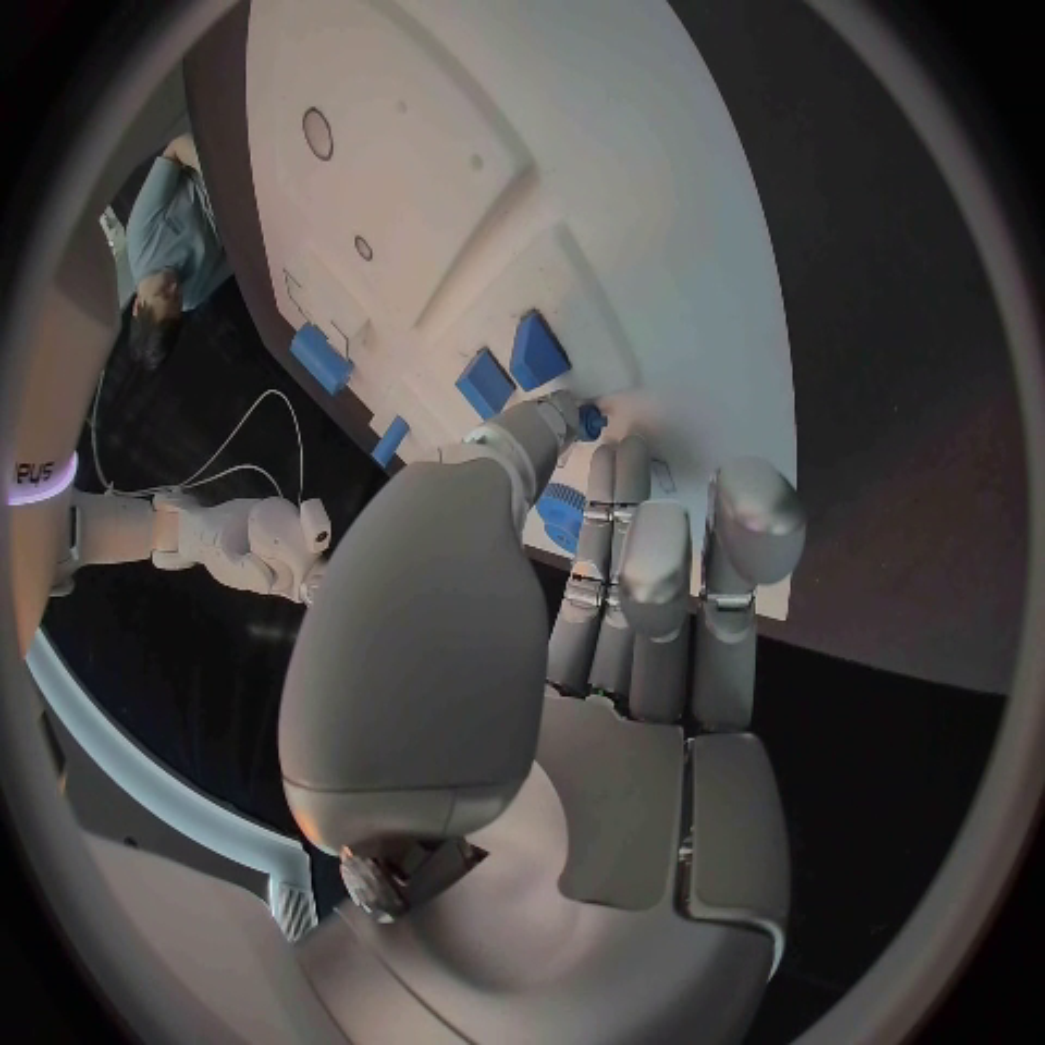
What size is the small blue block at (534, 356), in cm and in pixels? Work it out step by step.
Real size: about 1.9 cm
Edges: (517, 329), (549, 380)
Apparent size = sqrt((549 - 517)^2 + (380 - 329)^2) = 60 px
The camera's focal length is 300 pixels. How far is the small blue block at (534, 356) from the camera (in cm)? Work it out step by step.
Depth = focal length * real size / apparent size = 300 * 1.9 / 60 = 9.5 cm
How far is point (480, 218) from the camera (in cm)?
7.4
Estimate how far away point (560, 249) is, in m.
0.073
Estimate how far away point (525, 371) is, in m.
0.096
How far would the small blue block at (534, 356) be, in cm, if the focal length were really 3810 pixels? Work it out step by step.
Depth = focal length * real size / apparent size = 3810 * 1.9 / 60 = 120.7 cm
